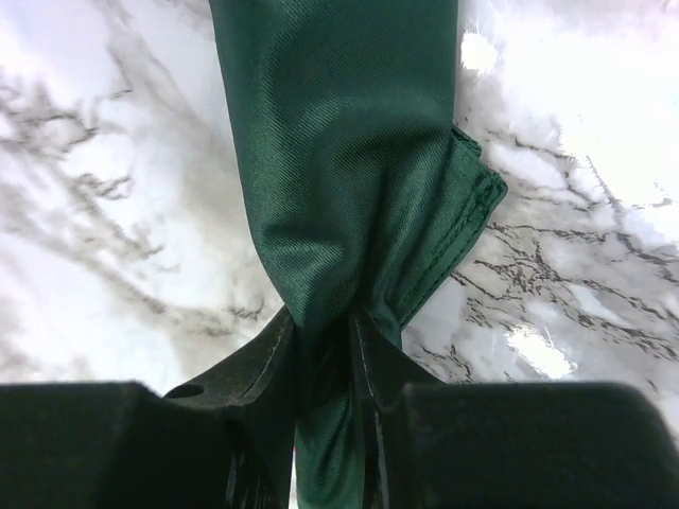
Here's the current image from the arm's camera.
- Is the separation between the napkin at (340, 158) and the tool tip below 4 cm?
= No.
